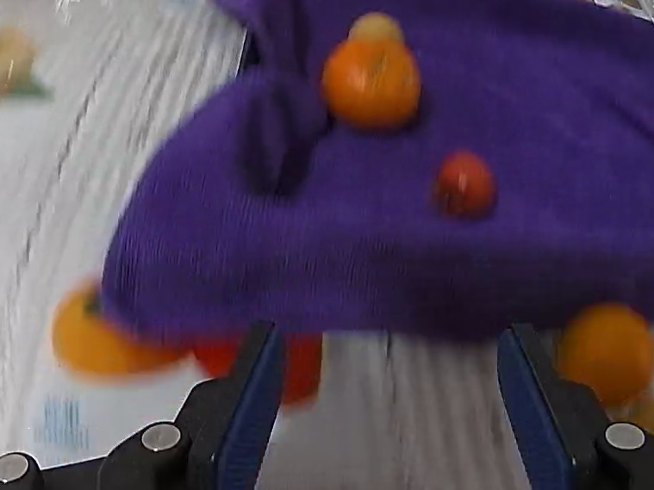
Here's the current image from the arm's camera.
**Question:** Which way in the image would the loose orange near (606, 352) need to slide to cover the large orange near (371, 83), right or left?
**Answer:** left

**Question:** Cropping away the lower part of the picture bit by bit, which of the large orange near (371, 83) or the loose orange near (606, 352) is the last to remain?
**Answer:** the large orange

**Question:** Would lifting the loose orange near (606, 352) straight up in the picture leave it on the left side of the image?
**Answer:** no

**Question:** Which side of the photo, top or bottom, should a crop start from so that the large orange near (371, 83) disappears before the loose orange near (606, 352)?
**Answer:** top

